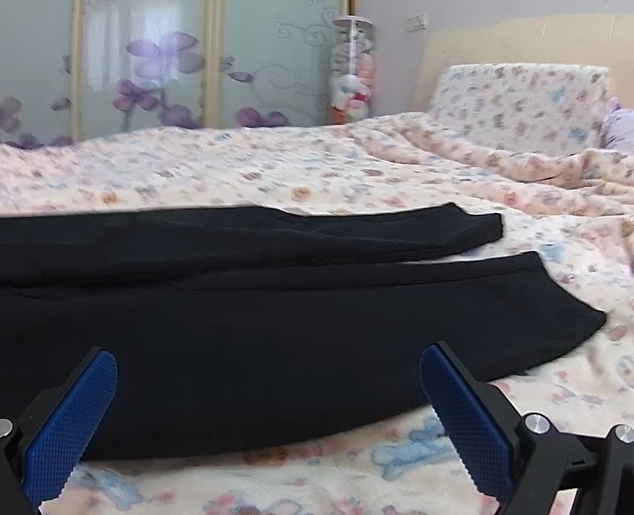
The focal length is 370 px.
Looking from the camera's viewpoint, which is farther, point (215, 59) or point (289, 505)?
point (215, 59)

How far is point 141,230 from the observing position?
0.339m

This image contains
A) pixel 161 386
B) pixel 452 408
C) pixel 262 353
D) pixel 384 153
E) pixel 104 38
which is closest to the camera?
pixel 452 408

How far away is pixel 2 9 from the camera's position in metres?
1.238

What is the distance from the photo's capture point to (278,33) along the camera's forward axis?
6.490ft

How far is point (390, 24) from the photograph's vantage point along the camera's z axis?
173.4cm

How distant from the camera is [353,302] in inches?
11.26

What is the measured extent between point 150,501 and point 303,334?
14.7 centimetres

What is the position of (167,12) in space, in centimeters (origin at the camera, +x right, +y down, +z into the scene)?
(-84.8, -146.6, 169.6)

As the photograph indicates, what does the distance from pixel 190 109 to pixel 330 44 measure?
39.44 inches

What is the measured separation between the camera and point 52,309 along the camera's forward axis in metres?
0.219

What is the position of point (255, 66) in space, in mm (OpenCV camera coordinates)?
(-355, -1175, 2016)

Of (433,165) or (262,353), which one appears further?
(433,165)

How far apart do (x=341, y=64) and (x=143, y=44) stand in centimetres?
119.6

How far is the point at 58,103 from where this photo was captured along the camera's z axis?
1677 mm

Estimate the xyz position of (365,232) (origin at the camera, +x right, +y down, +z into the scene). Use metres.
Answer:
(0.055, -0.028, 0.412)

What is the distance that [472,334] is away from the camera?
0.258 m

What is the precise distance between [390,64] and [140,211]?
6.015ft

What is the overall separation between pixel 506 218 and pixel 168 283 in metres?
0.452

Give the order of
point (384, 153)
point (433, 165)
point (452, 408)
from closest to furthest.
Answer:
point (452, 408) → point (433, 165) → point (384, 153)

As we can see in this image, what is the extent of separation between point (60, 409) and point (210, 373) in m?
0.139

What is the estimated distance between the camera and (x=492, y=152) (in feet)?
2.632

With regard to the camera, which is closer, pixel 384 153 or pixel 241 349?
pixel 241 349
